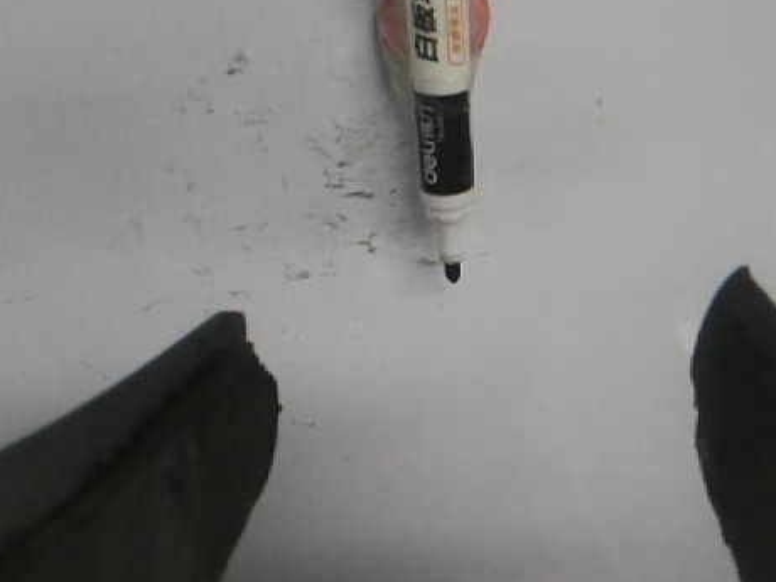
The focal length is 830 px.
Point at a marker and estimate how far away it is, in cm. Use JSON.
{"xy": [434, 2], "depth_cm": 19.8}
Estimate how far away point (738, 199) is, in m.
0.252
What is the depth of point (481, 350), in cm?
26.8
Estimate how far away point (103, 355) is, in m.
0.261
